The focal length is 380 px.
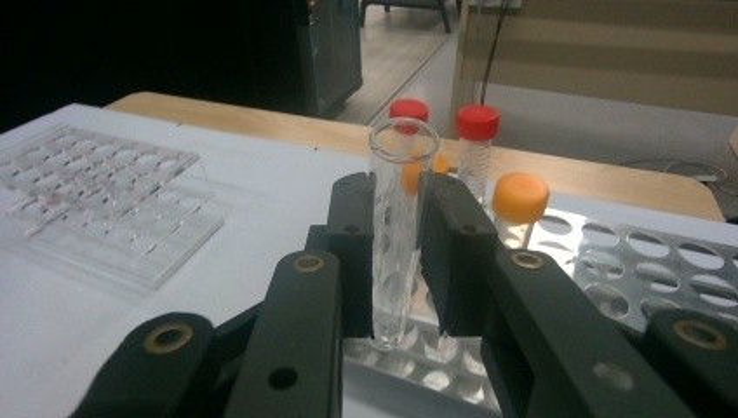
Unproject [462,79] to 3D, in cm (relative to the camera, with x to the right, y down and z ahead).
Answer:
(36.8, -51.0, 149.0)

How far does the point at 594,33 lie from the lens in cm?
121.4

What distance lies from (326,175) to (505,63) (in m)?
1.209

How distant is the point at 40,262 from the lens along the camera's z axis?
1.010 ft

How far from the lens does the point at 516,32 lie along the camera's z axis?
1.282m

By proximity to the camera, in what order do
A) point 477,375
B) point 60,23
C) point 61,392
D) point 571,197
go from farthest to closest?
point 60,23, point 571,197, point 61,392, point 477,375

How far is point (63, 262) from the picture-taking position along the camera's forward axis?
0.307 metres

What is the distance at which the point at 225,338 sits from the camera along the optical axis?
62 millimetres

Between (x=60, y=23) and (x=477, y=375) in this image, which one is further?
(x=60, y=23)

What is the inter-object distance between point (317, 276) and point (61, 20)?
4.426ft

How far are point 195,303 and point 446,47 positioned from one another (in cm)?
299.2

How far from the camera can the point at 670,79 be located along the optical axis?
1218 mm

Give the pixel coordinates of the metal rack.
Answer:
[610, 262]

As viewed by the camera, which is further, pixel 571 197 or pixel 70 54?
pixel 70 54

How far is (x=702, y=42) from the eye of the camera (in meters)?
1.133

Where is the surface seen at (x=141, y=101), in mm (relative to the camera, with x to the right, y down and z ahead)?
(-361, -170, 598)

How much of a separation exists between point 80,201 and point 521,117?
6.649 feet

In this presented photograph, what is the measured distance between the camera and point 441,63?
2.608 meters
